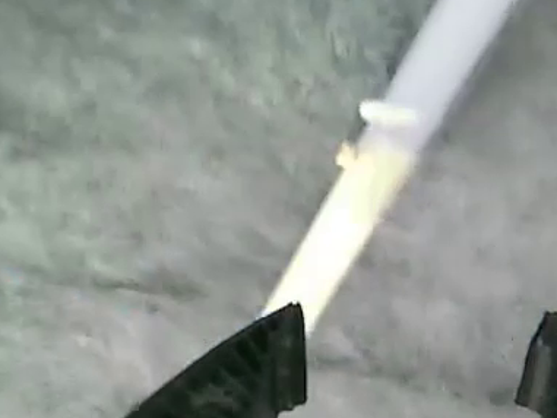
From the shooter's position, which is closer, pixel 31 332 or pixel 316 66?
pixel 316 66

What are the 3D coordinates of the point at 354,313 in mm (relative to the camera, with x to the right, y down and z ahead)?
(19, 27, 169)

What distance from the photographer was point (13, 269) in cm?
17.5

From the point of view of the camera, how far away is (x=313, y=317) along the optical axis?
170mm

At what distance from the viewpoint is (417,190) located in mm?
149

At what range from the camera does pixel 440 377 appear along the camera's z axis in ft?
0.58

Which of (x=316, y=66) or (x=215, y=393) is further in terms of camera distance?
(x=316, y=66)

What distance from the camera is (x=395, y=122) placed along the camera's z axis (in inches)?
5.56

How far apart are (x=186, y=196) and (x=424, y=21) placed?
2.63 inches

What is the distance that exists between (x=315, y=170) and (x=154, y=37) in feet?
0.14

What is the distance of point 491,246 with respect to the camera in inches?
6.06

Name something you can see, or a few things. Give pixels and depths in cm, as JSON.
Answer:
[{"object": "white pen", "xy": [445, 65], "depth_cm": 13.4}]

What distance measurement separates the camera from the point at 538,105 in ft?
0.45

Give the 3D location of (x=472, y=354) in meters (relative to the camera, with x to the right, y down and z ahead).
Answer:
(0.051, 0.038, 0.171)

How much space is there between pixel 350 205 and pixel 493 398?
0.240ft

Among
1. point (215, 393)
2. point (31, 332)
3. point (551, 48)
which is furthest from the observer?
point (31, 332)

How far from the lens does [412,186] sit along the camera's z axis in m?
0.15

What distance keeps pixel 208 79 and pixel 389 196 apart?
0.05m
